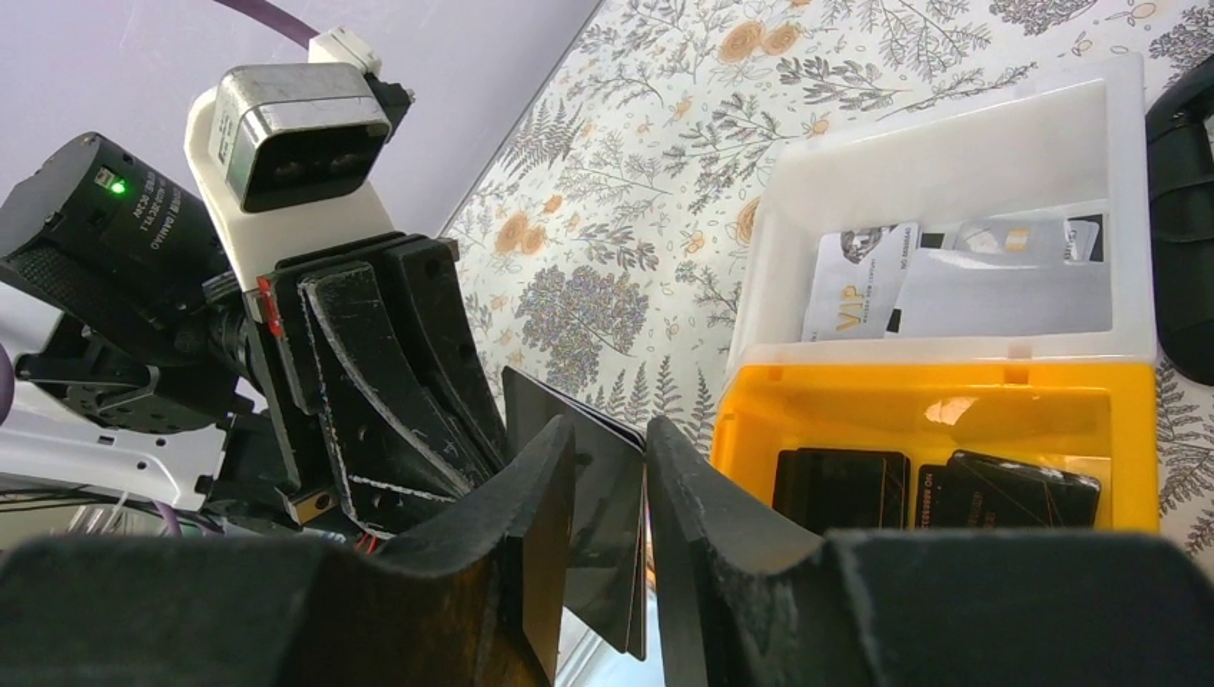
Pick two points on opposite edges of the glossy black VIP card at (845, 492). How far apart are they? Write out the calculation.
Actual span ≈ 6.1 cm
Endpoints: (775, 489), (905, 495)
Apparent span = √((905 - 775)² + (495 - 489)²) = 130 px
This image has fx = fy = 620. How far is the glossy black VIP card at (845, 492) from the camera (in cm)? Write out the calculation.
Depth = focal length × actual span / apparent span = 620 × 6.1 / 130 = 29.1 cm
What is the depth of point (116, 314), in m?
0.235
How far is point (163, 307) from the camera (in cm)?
24.0
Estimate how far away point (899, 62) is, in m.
0.386
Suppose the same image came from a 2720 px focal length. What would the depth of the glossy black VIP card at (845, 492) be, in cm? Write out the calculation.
Depth = focal length × actual span / apparent span = 2720 × 6.1 / 130 = 127.6 cm
